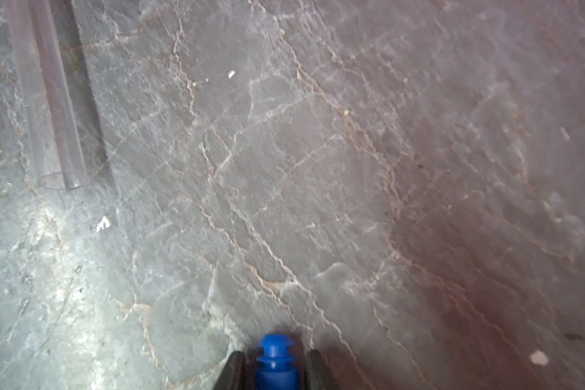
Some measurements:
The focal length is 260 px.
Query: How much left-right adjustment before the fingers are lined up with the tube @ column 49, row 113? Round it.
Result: My estimate is 4 in left.
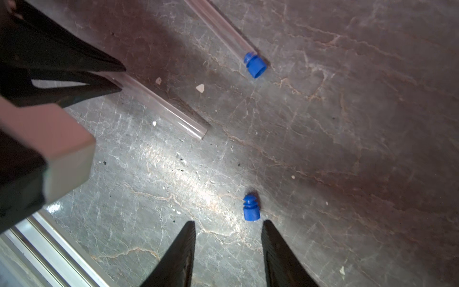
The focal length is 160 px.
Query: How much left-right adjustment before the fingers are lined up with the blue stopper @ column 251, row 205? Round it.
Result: My estimate is 1 in right.
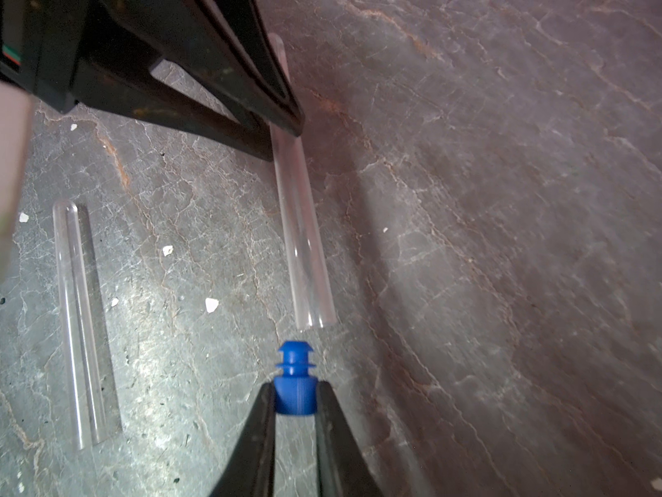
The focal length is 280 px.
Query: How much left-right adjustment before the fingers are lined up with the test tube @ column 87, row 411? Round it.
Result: My estimate is 5 in left.
